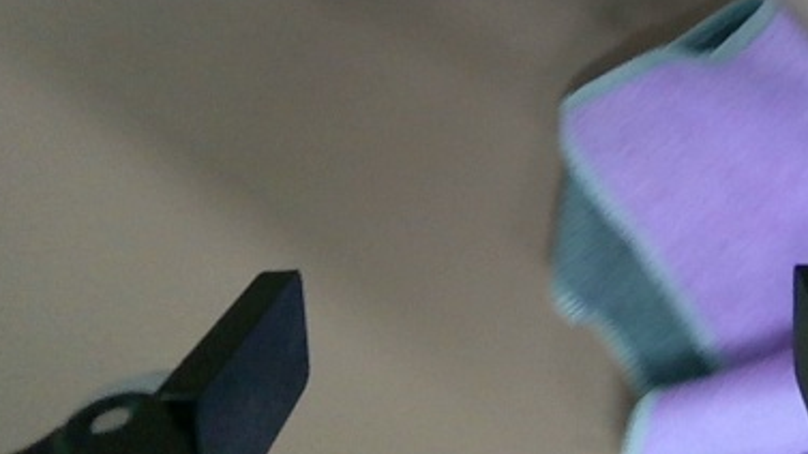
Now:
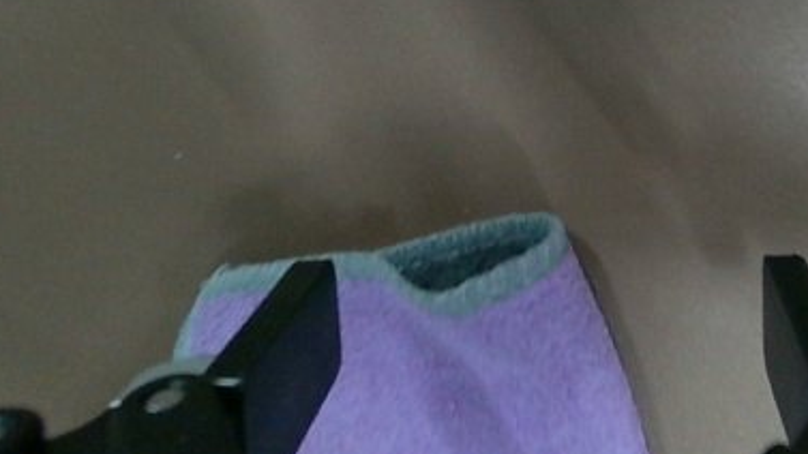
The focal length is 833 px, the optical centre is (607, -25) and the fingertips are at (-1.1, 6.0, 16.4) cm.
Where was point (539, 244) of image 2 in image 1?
[760, 7]
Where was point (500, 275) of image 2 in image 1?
[743, 31]
